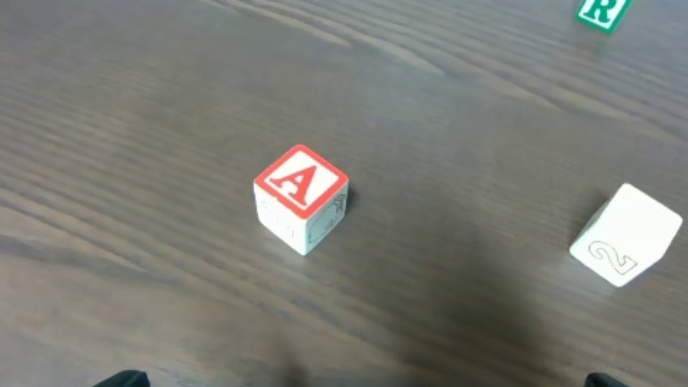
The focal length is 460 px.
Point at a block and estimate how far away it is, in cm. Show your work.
Location: (623, 240)
Edge pixels: (600, 274), (653, 200)
Size in the image = √((653 - 600)² + (274 - 200)²) = 91 px
True size ≈ 4.1 cm
Depth = focal length · true size / size in the image = 460 · 4.1 / 91 = 20.7 cm
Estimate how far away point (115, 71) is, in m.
0.26
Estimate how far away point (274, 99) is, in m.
0.26
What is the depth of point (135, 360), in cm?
18.1
